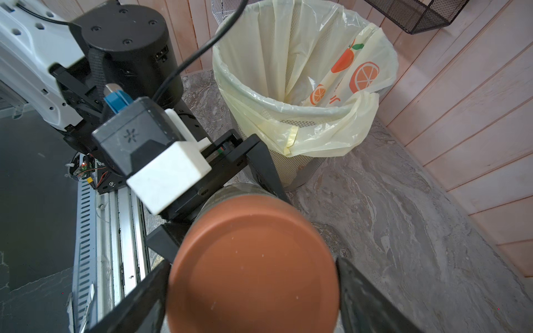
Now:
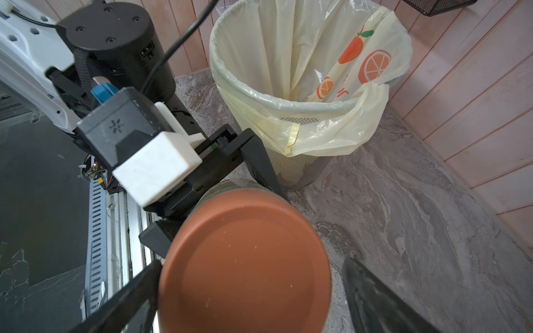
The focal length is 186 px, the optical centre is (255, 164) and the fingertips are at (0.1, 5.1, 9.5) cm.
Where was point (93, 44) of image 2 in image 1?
[110, 45]
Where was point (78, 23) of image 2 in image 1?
[93, 22]
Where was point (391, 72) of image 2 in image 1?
[380, 83]
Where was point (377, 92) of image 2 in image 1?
[369, 100]
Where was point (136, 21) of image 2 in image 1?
[152, 25]
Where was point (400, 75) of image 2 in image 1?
[388, 86]
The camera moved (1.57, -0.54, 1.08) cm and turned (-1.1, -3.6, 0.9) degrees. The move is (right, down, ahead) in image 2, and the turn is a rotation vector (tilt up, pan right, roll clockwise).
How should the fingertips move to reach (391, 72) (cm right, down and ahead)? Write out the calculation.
In image 1: (380, 83)
Lens distortion: small
Without the rotation = (380, 83) rotated by (1.1, 3.6, -0.9) degrees = (398, 73)
Disparity in x = 398 − 391 = 7 px, too small to triangulate
Depth ≈ 21.4 cm
Right of the camera ≈ 15.7 cm
Down from the camera ≈ -9.9 cm
From the fingertips = (right, down, depth) − fingertips = (15.7, -9.9, 21.4) − (0.1, 5.1, 9.5) = (15.6, -15.0, 11.9) cm
Between the fingers? no
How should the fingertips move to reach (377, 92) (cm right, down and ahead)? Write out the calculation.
In image 1: (369, 100)
Lens distortion: small
Without the rotation = (369, 100) rotated by (1.1, 3.6, -0.9) degrees = (386, 91)
Disparity in x = 386 − 377 = 9 px, too small to triangulate
Depth ≈ 19.0 cm
Right of the camera ≈ 12.4 cm
Down from the camera ≈ -6.8 cm
From the fingertips = (right, down, depth) − fingertips = (12.4, -6.8, 19.0) − (0.1, 5.1, 9.5) = (12.3, -11.9, 9.5) cm
Between the fingers? no
